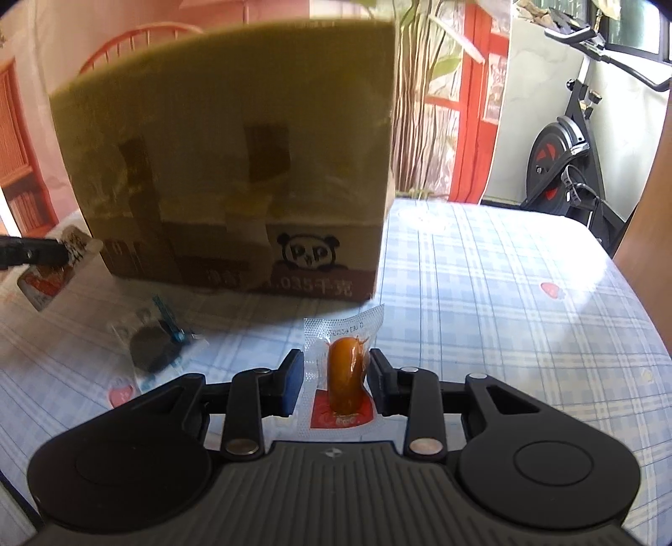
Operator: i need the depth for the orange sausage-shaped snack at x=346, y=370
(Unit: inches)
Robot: 4.8 inches
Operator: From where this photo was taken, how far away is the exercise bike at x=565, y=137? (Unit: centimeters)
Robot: 88.2 centimeters
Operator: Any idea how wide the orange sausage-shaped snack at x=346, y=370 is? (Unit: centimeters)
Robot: 1.5 centimeters
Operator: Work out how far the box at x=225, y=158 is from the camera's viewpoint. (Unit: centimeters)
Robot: 19.2 centimeters
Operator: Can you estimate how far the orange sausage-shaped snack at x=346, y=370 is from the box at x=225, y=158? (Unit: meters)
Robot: 0.158 meters
